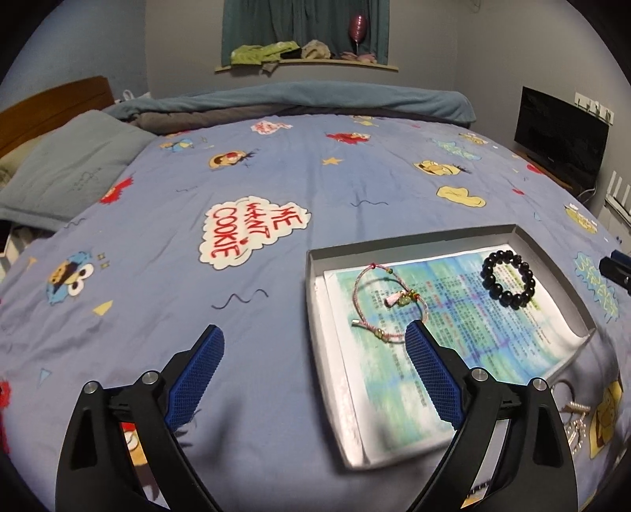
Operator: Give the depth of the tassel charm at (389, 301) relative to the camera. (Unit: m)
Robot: 0.213 meters.
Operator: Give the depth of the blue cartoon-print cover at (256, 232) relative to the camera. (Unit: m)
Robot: 0.303 meters.
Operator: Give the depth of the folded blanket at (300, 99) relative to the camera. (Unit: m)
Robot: 0.868 meters.
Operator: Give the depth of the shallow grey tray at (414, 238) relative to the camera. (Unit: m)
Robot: 0.242 meters.
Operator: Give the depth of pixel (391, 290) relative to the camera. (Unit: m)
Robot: 0.231 meters.
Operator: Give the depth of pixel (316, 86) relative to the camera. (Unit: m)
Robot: 0.869 meters.
